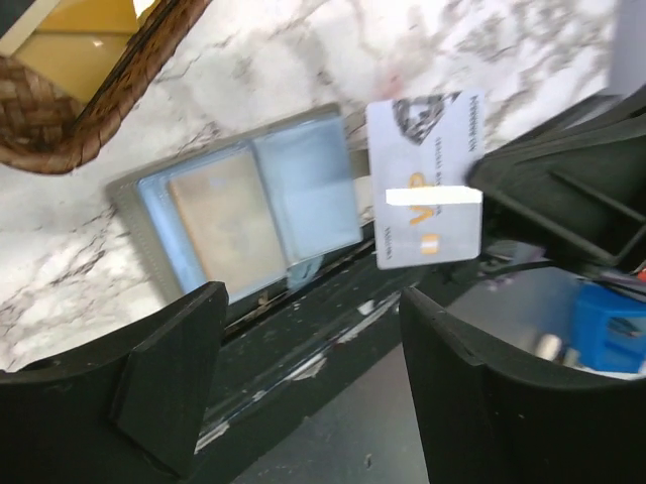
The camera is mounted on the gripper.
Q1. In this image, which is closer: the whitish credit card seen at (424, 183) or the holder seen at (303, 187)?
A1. whitish credit card

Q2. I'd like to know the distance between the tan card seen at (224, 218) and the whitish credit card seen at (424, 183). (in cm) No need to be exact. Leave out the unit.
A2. 12

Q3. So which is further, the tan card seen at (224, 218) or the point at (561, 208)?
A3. tan card seen at (224, 218)

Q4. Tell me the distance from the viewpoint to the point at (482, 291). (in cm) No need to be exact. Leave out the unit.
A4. 50

